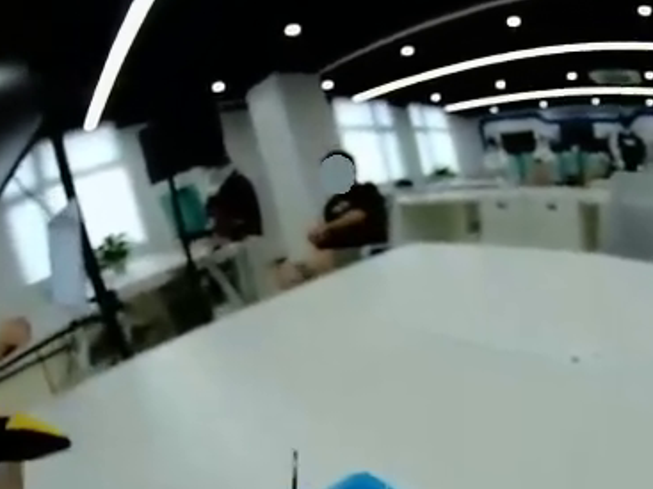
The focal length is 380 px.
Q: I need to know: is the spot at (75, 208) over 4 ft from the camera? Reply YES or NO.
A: NO.
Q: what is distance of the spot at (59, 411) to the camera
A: Approximately 1.6 ft.
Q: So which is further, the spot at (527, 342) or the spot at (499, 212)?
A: The spot at (499, 212).
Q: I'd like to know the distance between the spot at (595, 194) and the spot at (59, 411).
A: Approximately 9.4 ft.
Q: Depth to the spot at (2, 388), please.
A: Approximately 8.3 ft.
